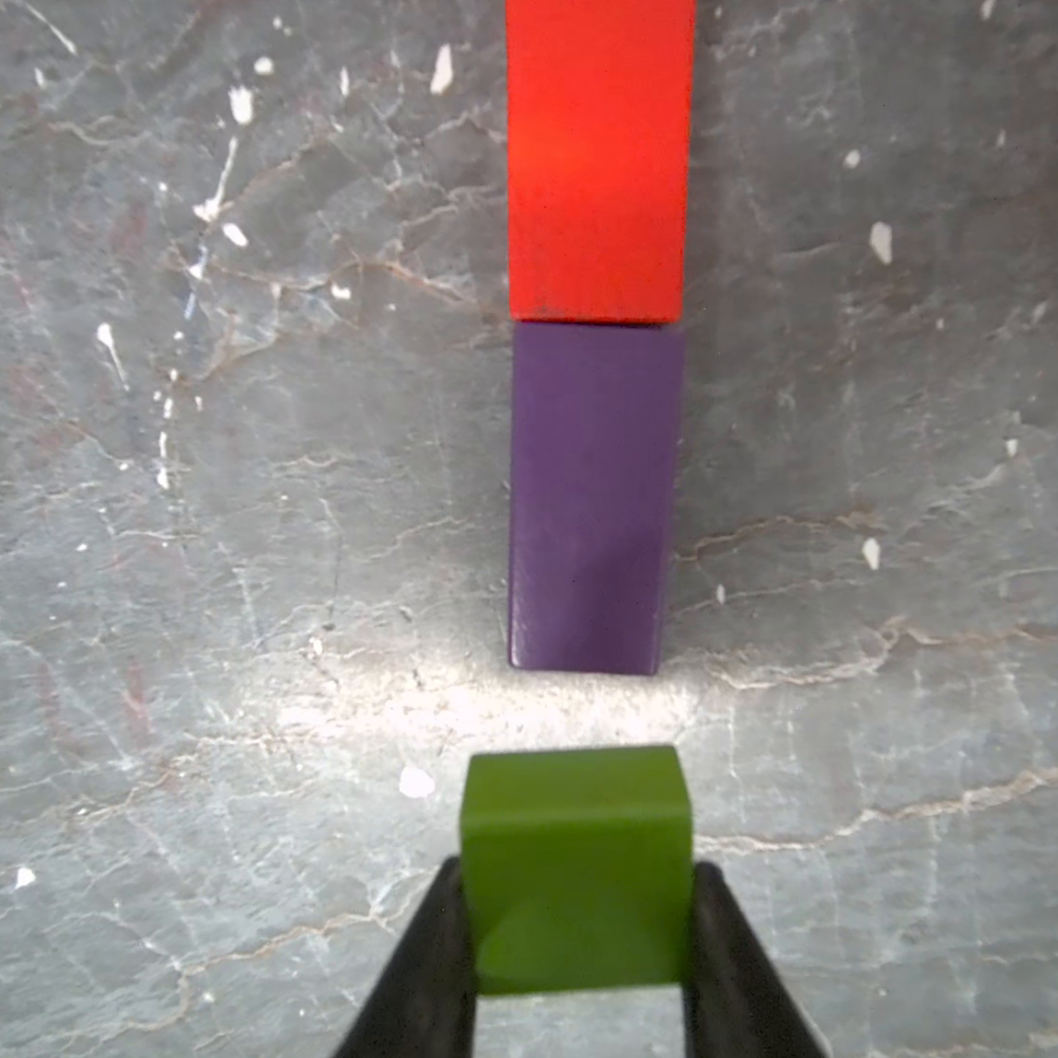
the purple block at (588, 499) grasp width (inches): 1.2
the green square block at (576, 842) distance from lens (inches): 3.2
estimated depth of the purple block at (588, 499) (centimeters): 11.2
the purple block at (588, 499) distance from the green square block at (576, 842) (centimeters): 5.4
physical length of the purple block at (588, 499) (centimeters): 6.0
